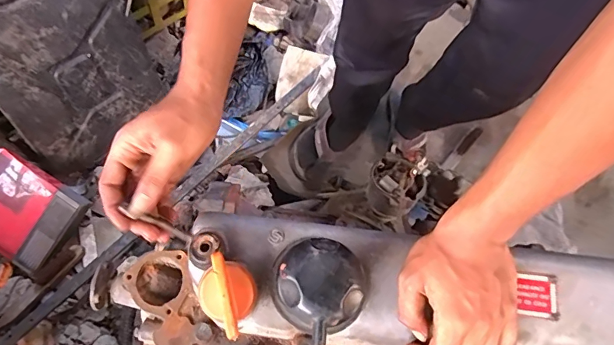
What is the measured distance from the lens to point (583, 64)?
27.6cm

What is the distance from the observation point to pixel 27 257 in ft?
2.91

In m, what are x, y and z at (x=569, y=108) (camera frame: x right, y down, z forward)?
(0.149, -0.039, 0.285)

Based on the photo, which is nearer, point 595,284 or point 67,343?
point 595,284

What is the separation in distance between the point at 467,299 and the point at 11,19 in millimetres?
847

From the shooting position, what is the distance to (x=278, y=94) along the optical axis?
1226 millimetres

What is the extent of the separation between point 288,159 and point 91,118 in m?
0.50

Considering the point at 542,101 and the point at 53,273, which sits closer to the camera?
the point at 542,101

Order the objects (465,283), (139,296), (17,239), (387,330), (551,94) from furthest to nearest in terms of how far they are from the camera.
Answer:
(17,239) > (139,296) > (387,330) > (465,283) > (551,94)

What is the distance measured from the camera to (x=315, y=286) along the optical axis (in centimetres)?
37.0

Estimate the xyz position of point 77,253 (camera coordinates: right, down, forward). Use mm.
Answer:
(-532, 188, 935)

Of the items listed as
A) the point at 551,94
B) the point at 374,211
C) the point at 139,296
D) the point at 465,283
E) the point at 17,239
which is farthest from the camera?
the point at 17,239

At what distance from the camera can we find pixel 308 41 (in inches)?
50.04

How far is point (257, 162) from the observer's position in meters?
1.18

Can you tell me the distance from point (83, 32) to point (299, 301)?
2.481 feet

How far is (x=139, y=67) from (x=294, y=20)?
0.54m

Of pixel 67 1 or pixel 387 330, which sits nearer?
pixel 387 330

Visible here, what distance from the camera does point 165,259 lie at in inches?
19.59

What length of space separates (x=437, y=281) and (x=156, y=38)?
1.06 meters

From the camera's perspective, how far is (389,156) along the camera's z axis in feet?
2.09

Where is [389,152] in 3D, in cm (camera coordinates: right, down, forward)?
(10.9, -2.9, 64.2)

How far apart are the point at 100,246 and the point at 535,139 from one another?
3.072ft

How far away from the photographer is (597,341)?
431mm
